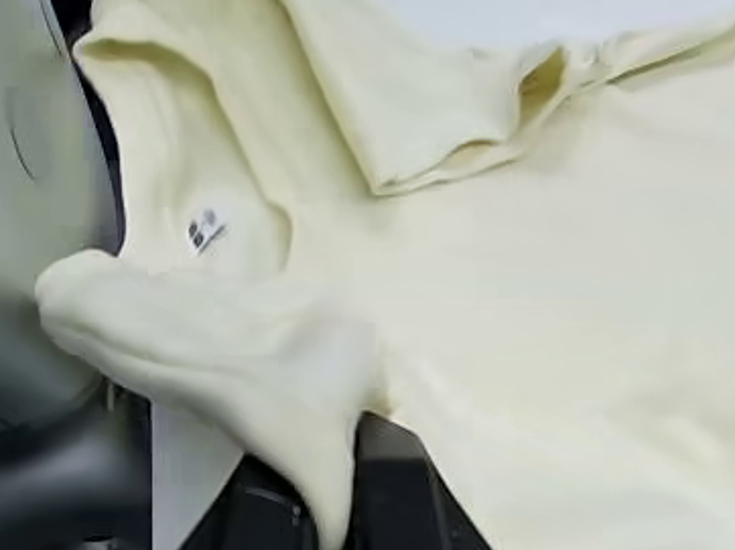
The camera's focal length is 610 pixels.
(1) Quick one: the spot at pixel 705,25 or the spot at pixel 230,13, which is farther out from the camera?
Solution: The spot at pixel 705,25.
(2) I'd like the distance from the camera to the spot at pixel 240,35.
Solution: 9.7in.
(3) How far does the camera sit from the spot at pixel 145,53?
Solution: 8.7in.
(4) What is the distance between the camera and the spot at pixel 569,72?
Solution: 10.5in.
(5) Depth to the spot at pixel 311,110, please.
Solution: 9.7in.
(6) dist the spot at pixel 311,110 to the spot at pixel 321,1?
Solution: 1.4in.
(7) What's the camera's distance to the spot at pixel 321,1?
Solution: 9.6in.
